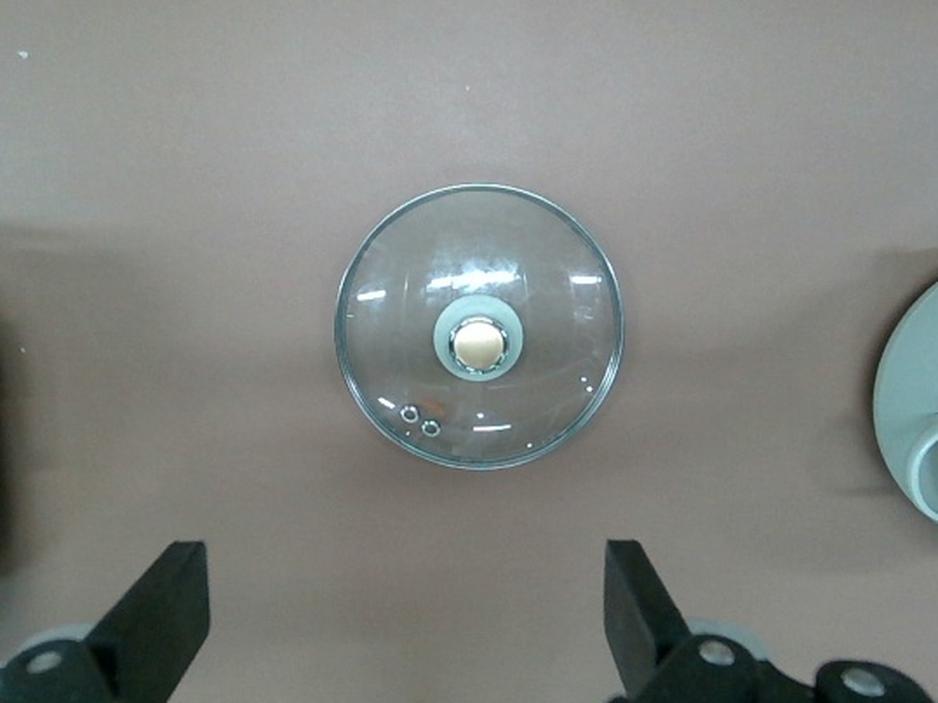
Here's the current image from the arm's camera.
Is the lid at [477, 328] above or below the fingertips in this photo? above
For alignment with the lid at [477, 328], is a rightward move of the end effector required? yep
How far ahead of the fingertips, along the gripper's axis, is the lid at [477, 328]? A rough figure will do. ~38 cm
